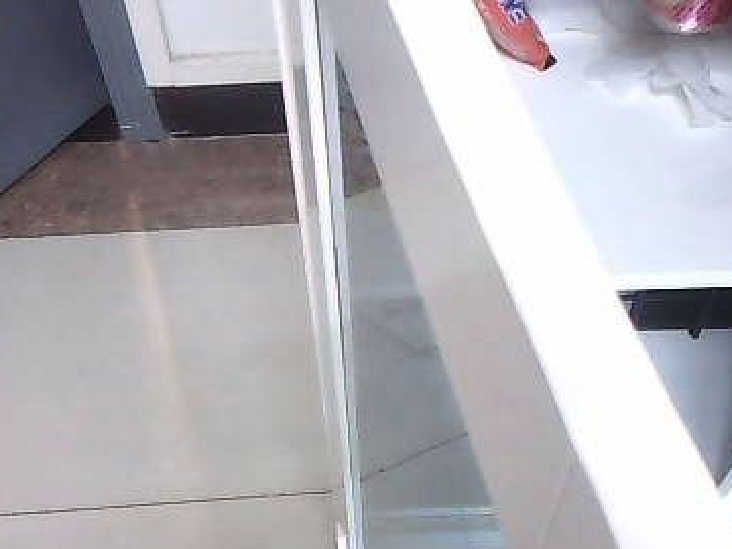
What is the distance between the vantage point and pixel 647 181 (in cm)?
70.1

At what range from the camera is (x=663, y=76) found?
73.6cm

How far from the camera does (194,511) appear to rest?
1068mm

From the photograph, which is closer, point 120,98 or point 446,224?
point 446,224

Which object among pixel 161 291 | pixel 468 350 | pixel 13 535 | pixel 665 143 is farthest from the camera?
pixel 161 291

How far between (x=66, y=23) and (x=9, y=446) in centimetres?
58.1

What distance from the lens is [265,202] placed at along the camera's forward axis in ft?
4.447

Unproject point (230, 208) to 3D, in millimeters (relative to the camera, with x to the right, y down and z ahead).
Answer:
(-197, -96, 1348)

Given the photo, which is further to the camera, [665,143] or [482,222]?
[665,143]

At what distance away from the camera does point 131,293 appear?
4.126 ft

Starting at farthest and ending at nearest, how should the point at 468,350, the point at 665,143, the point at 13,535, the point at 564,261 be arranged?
the point at 13,535 → the point at 665,143 → the point at 468,350 → the point at 564,261

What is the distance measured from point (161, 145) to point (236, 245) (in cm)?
23.9

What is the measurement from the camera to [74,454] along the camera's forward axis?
43.89 inches

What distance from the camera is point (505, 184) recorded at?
165mm

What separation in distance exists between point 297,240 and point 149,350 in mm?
258

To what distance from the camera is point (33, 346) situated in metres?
1.209

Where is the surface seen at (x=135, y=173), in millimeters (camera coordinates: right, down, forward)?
(-346, -151, 1394)

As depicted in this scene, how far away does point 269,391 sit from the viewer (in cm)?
116.0

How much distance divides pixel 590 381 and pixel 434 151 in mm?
63

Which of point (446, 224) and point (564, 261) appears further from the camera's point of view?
point (446, 224)

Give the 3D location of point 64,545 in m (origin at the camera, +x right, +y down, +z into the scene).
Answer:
(-0.338, 0.304, 1.045)

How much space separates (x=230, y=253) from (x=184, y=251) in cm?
6.6

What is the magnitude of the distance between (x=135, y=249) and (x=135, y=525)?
16.14 inches
